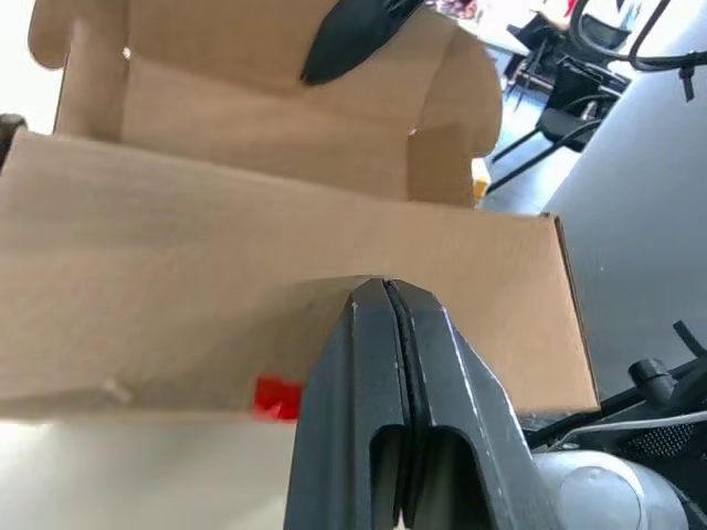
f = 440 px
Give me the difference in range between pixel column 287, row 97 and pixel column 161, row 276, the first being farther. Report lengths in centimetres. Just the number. 16.7
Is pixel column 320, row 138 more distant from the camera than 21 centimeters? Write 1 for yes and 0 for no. 1
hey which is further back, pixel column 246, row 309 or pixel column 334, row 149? pixel column 334, row 149
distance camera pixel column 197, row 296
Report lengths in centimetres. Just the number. 9.5
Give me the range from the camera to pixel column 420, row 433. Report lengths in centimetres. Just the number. 6.0
